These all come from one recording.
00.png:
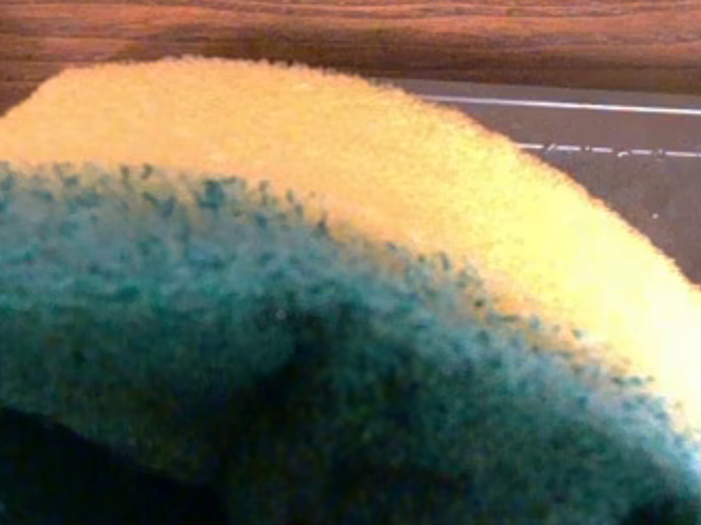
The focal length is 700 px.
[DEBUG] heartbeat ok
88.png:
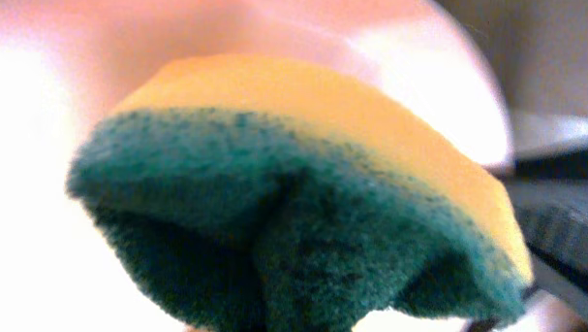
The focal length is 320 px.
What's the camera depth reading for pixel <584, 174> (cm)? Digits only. 9.5
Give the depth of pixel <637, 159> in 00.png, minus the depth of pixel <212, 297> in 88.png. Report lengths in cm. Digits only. 14.1
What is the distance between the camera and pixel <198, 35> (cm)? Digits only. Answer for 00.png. 19.8
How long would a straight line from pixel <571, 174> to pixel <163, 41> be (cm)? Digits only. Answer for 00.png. 12.6
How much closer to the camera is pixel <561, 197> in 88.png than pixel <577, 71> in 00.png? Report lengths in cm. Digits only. 11.3
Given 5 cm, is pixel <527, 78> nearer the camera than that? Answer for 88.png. no
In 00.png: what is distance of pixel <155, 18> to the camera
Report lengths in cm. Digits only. 19.6
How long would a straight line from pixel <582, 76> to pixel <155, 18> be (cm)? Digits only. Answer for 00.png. 12.6
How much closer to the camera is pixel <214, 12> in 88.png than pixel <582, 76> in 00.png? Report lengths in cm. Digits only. 14.0
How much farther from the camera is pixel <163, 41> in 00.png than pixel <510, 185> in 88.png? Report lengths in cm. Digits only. 8.6
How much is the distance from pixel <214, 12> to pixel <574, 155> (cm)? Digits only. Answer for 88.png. 11.8
